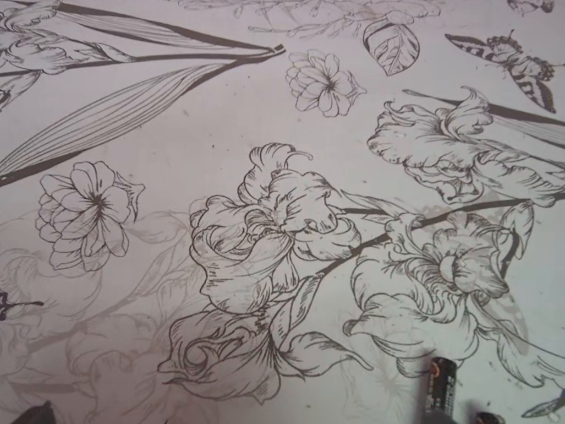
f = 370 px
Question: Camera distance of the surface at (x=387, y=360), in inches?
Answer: It's about 6.9 in away.

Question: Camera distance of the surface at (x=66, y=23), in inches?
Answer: It's about 10.1 in away.

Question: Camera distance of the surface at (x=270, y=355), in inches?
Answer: It's about 6.5 in away.

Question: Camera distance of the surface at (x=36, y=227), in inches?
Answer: It's about 6.8 in away.

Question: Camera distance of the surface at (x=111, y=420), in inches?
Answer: It's about 5.5 in away.

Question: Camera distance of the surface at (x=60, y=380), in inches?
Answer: It's about 5.6 in away.

